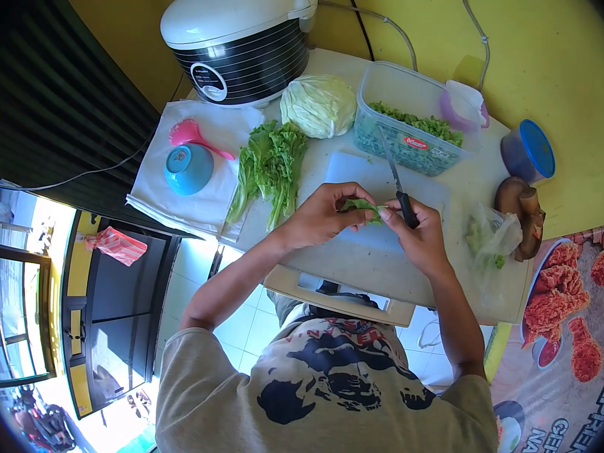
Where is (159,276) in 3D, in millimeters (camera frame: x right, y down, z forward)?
(-904, 317, 1253)

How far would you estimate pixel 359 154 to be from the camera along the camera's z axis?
399 millimetres

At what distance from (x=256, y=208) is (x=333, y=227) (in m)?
0.157

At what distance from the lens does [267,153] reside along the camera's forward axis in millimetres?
363

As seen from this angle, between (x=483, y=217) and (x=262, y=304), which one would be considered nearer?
(x=483, y=217)

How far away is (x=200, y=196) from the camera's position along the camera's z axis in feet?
1.299

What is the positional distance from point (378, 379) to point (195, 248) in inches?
58.87

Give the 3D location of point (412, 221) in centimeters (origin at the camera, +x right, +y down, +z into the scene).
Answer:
(15.3, -0.6, 29.7)

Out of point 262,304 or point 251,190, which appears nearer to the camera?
point 251,190

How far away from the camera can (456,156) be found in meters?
0.305

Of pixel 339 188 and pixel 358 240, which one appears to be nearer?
pixel 339 188

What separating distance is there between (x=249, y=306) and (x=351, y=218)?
3.967ft

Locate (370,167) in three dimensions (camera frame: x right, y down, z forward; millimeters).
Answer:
(120, -103, 385)

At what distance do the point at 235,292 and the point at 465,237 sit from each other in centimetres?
42.1

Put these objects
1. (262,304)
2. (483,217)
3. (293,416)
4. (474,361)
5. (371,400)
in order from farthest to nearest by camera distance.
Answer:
(262,304), (483,217), (474,361), (371,400), (293,416)

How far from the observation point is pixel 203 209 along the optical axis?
392mm

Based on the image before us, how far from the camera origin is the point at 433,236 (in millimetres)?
275

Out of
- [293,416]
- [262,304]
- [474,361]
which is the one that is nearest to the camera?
[293,416]

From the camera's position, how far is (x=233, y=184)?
15.58 inches

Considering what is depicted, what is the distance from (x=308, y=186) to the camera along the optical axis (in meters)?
0.395

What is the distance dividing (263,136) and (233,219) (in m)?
0.150

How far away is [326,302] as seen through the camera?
39.5cm

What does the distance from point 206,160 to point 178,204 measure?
0.325 ft
